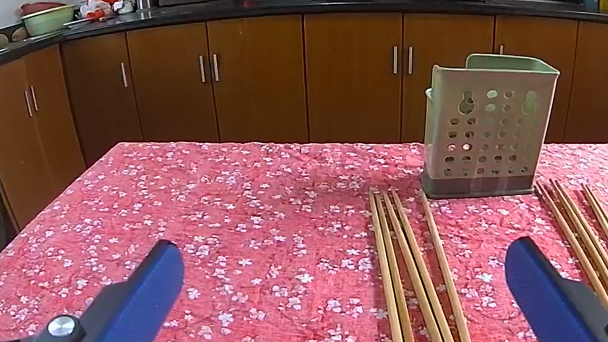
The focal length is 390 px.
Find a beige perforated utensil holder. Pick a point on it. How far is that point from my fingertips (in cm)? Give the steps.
Where the fingertips would meet: at (346, 237), depth ≈ 13.1 cm
Beige perforated utensil holder: at (486, 110), depth ≈ 37.0 cm
Forward = object depth − fingertip depth = 37.0 − 13.1 = 23.9 cm
Right of the fingertips ≈ 14.0 cm
Down from the fingertips ≈ -6.1 cm
Straight-line distance = √(forward² + right² + down²) = √(23.9² + 14.0² + (-6.1)²) = 28.4 cm
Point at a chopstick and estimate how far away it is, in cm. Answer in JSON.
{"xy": [434, 232], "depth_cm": 34.8}
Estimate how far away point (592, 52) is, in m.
1.49
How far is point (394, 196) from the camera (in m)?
0.41
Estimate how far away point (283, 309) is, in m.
0.27
